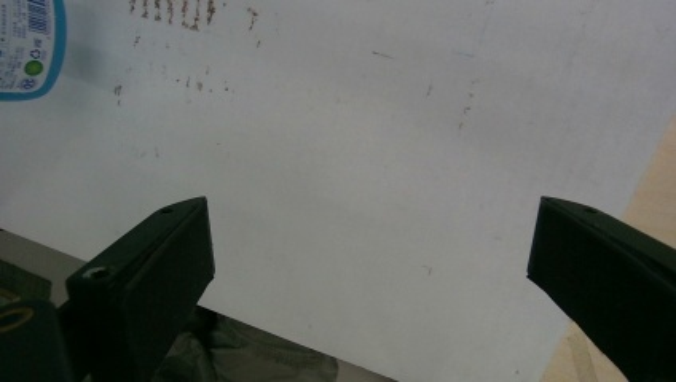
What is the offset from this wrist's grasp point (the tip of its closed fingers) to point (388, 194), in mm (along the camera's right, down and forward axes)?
(28, -3, 139)

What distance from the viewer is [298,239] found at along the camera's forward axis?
0.895ft

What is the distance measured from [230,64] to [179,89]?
0.157 feet

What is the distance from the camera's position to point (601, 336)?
0.242 ft

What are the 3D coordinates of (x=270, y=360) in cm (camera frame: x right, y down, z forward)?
(-8.1, 20.5, 41.6)

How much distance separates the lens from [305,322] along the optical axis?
0.938 ft

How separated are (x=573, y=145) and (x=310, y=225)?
0.187 meters

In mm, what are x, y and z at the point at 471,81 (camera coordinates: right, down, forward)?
(87, -71, 226)

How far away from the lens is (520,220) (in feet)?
0.774

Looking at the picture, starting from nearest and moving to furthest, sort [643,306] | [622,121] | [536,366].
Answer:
[643,306] < [622,121] < [536,366]

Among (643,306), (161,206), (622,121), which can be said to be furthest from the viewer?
(161,206)

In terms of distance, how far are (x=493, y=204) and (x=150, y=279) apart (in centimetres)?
22.4

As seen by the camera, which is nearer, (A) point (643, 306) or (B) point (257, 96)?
(A) point (643, 306)

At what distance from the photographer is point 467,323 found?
0.257 m

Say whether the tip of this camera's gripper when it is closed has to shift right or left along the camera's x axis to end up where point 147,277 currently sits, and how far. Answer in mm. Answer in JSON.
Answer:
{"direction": "left", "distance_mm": 44}

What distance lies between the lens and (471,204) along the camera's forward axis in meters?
0.241

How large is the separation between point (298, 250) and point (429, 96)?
5.92 inches

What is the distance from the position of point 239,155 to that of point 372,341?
0.594 ft

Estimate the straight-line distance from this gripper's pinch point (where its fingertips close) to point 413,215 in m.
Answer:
0.146

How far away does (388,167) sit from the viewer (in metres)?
0.248

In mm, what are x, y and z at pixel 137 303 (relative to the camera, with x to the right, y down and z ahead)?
(-36, 20, 62)

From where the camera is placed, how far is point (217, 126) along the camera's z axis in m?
0.269

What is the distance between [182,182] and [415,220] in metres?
0.189

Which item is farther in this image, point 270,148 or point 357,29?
point 270,148

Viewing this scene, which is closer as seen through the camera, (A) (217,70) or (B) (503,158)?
(B) (503,158)

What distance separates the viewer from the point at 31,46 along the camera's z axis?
0.695 feet

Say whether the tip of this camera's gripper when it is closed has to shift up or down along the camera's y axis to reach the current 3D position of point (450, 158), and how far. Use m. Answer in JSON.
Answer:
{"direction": "up", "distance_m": 0.029}
